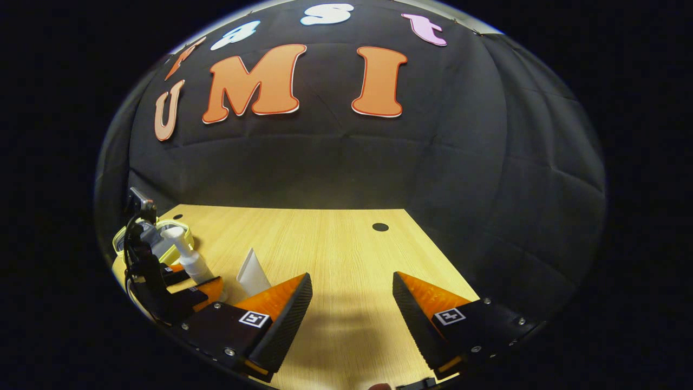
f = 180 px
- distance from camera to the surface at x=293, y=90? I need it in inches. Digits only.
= 15.4
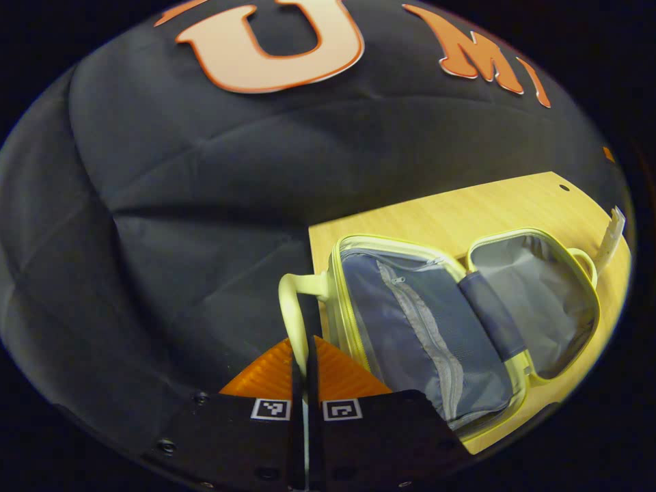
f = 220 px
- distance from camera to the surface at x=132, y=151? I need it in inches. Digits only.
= 10.5
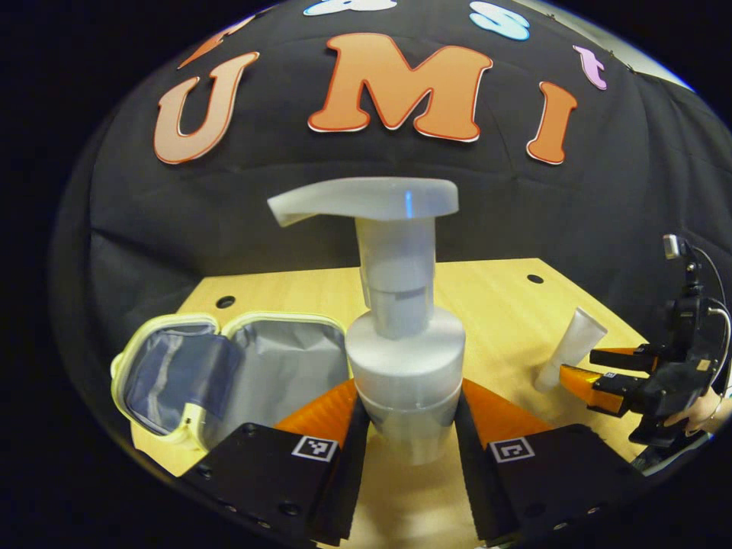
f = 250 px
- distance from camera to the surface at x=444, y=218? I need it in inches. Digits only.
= 24.3
